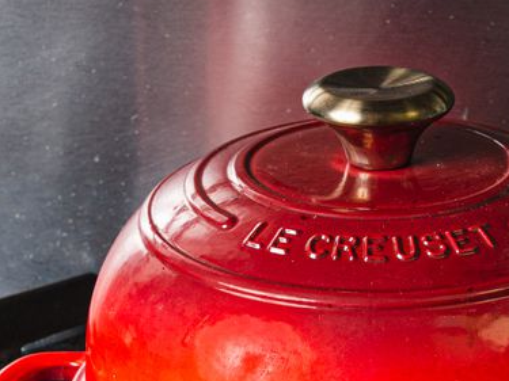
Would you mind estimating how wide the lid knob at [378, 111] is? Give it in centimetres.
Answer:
5.5 cm.
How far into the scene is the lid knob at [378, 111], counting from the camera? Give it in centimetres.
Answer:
61.9 cm.
